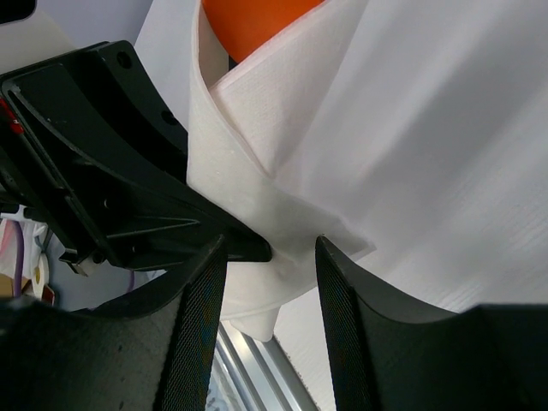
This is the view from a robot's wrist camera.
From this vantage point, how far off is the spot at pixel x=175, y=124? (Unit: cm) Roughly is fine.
17 cm
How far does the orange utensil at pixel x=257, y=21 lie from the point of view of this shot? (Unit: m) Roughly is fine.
0.09 m
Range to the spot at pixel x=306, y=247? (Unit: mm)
155 mm
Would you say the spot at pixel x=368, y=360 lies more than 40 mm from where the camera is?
Yes
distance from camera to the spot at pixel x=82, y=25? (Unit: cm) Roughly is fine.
55 cm
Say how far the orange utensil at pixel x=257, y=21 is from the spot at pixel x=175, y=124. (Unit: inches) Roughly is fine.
4 in
